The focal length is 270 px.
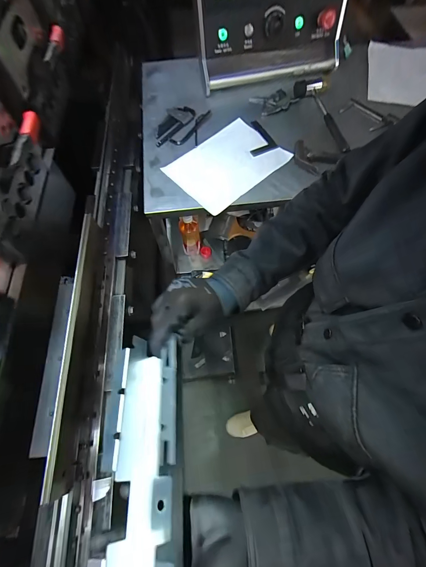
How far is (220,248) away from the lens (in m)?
1.02

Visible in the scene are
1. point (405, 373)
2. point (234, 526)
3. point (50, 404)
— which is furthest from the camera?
point (50, 404)

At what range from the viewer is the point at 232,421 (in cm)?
134.1

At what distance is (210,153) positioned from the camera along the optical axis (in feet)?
2.54

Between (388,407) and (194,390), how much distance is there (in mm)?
1271

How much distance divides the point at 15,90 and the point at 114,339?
0.43 meters

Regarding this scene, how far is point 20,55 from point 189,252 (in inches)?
27.78

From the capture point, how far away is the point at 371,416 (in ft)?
0.91

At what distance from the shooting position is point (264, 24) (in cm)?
76.2

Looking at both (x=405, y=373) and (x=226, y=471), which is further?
(x=226, y=471)

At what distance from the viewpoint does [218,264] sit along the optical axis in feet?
3.32

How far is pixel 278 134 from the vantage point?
84.6cm

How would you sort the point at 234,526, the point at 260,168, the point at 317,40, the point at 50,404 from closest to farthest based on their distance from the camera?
the point at 234,526, the point at 50,404, the point at 260,168, the point at 317,40

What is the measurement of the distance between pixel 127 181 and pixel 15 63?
0.44m

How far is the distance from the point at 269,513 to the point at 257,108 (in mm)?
960

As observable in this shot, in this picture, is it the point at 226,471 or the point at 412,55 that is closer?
the point at 412,55

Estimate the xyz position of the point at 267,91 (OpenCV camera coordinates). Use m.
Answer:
(0.170, -0.600, 0.849)

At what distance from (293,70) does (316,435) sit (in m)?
1.02

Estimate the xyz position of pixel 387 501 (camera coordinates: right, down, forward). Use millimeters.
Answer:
(205, 255, 320)

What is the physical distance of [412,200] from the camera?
0.805 ft

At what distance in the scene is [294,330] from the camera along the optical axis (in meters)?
0.51

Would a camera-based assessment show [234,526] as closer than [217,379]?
Yes

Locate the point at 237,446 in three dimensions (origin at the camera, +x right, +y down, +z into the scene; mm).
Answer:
(128, 843, 1406)
